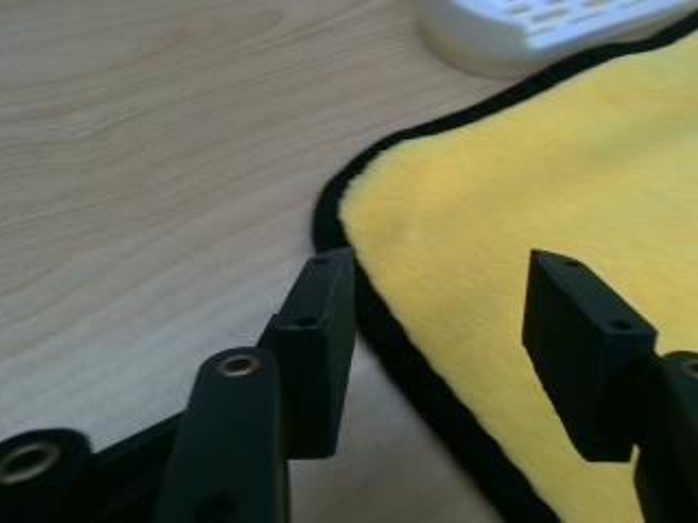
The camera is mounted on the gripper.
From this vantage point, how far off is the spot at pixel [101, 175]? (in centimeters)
16 centimeters
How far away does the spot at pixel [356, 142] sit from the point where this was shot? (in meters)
0.17 meters
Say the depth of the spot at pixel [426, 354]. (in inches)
5 inches
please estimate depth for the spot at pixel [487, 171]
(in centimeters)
16 centimeters
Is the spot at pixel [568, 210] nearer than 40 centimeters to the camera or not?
yes
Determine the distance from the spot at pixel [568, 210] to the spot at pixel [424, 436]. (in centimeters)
9 centimeters
